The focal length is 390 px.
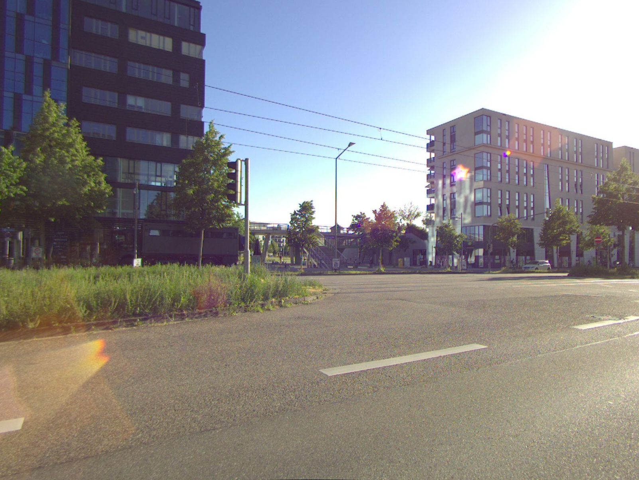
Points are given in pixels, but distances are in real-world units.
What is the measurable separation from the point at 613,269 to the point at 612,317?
2842 centimetres

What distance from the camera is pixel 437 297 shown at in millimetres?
11872

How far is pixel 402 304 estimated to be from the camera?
33.7ft

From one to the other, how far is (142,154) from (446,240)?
33.2m

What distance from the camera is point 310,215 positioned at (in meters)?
33.4

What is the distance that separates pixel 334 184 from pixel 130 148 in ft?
71.7

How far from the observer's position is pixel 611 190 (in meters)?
36.3

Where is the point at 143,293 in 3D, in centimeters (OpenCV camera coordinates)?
(-364, 105, 806)

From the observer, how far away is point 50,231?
42.5 metres

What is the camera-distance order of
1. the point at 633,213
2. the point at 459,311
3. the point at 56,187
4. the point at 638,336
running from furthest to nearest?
the point at 633,213
the point at 56,187
the point at 459,311
the point at 638,336

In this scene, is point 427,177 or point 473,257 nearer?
point 473,257

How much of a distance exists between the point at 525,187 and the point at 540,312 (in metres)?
69.3

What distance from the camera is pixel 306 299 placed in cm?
1076

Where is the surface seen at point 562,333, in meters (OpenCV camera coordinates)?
(4.29, 1.58, 6.97)

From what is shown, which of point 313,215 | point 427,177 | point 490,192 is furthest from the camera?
point 427,177

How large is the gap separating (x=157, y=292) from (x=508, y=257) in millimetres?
55984

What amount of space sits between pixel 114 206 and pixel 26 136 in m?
16.2

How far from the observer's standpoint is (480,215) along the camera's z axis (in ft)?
212

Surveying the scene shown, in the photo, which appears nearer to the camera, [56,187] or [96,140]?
[56,187]

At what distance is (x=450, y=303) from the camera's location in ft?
35.1

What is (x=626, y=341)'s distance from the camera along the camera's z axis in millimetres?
6457

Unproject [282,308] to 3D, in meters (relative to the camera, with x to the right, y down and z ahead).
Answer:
(-0.87, 1.55, 9.31)

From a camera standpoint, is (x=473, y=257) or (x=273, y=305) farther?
(x=473, y=257)
